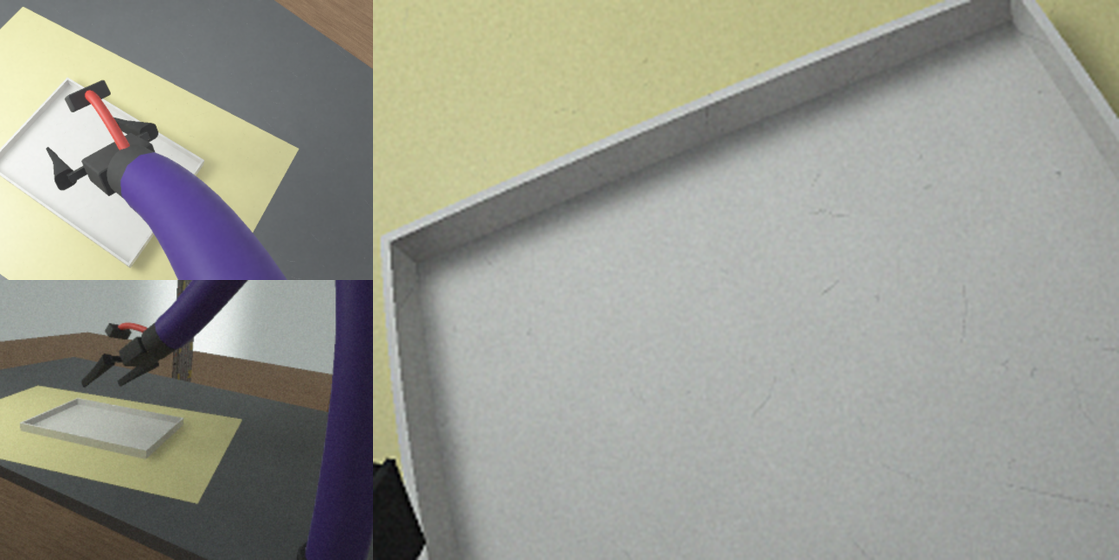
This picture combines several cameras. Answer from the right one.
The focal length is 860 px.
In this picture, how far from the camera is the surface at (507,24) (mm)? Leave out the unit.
317

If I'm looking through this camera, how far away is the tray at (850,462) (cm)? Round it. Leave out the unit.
21

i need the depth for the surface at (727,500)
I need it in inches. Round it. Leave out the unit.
9

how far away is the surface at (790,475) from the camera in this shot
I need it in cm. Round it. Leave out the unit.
21

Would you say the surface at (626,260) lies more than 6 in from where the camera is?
Yes

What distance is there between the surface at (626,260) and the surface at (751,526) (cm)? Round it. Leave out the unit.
9

